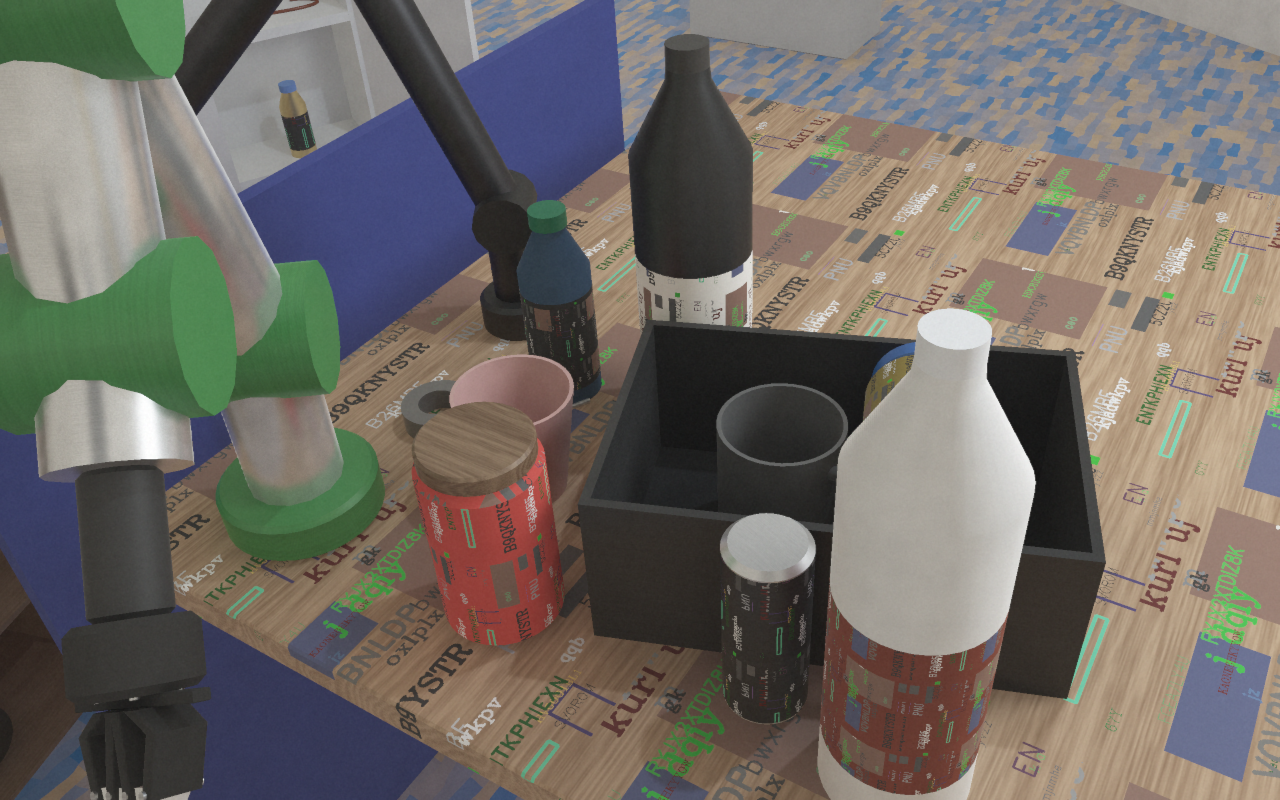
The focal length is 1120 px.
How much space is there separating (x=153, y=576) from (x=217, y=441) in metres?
0.599

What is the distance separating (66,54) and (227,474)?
42.3cm

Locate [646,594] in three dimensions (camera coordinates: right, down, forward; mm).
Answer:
(4, 123, 708)

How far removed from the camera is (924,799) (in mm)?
599

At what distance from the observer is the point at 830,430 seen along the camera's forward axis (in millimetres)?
782

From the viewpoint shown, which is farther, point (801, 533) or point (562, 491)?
point (562, 491)

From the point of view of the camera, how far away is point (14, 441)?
36.27 inches

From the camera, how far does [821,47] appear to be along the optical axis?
3662mm

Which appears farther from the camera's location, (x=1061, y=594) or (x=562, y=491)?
(x=562, y=491)

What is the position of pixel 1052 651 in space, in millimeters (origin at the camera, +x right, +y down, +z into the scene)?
(245, 149, 661)

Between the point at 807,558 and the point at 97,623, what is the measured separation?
35.9cm

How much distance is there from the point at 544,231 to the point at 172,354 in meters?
0.376

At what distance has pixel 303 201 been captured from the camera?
3.652ft

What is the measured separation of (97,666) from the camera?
514 millimetres

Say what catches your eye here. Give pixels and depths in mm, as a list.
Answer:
- mug (780, 438): 815 mm
- bottle (692, 198): 759 mm

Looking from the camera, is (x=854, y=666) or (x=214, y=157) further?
(x=214, y=157)

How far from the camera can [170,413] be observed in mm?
549

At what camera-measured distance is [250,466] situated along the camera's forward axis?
795 millimetres
